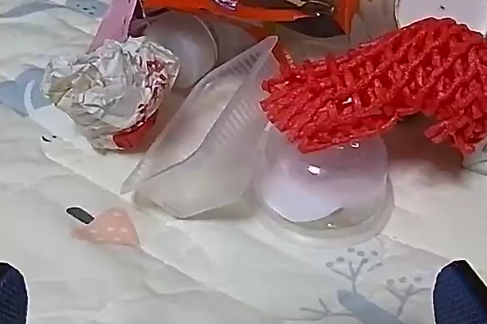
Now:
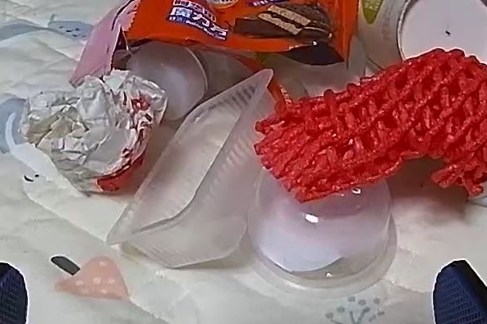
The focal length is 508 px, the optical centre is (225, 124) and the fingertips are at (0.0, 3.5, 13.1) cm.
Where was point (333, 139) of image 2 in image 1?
[333, 95]
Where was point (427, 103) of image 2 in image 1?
[419, 63]
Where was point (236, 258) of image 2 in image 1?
[242, 208]
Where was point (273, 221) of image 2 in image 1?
[277, 174]
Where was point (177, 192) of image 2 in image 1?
[187, 149]
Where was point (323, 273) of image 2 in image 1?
[323, 223]
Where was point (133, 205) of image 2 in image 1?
[145, 160]
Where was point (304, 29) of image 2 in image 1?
[308, 2]
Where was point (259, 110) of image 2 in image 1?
[265, 72]
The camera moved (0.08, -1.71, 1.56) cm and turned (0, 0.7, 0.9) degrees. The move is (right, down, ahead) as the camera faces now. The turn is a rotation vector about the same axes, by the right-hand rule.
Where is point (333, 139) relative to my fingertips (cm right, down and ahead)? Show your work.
In image 1: (333, 95)
Lens distortion: small
With the camera's turn undone = (333, 95) rotated by (0, -0.7, -0.9) degrees = (326, 93)
Parallax in y = 93 - 139 = -46 px
Pixels from centre = 93 - 124 = -31 px
Depth = (focal length * move down - pixels from centre * move ahead) / parallax = (508 * (-1.71) - (-31) * 1.56) / (-46) = (-868.68 - (-48.36)) / (-46) = -820.32 / (-46) = 17.8 cm
Right of the camera = (x - centre x) * depth / focal length = (333 - 225) * 17.8 / 508 = 3.8 cm
Down from the camera = (y - centre y) * depth / focal length = (139 - 124) * 17.8 / 508 = 0.5 cm
Offset = (right, down, depth) - fingertips = (3.8, 0.5, 17.8) - (0.0, 3.5, 13.1) = (3.8, -3.0, 4.7) cm
Would the fingertips close on that exact spot? no
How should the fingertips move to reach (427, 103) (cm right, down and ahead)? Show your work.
In image 1: (419, 63)
Lens distortion: large, but it has little effect on this depth
With the camera's turn undone = (419, 63) rotated by (0, -0.7, -0.9) degrees = (411, 60)
Parallax in y = 60 - 103 = -43 px
Pixels from centre = 60 - 124 = -64 px
Depth = (focal length * move down - pixels from centre * move ahead) / parallax = (508 * (-1.71) - (-64) * 1.56) / (-43) = (-868.68 - (-99.84)) / (-43) = -768.84 / (-43) = 17.9 cm
Right of the camera ~ 7.5 cm
Down from the camera ~ -0.8 cm
Offset = (right, down, depth) - fingertips = (7.5, -0.8, 17.9) - (0.0, 3.5, 13.1) = (7.5, -4.3, 4.8) cm
Would the fingertips close on that exact spot? no
